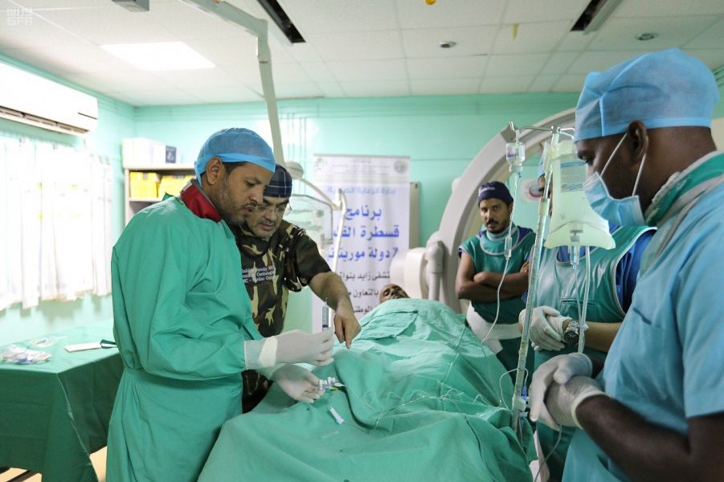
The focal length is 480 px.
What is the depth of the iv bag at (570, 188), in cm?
125.5
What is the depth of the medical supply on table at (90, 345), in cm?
235.0
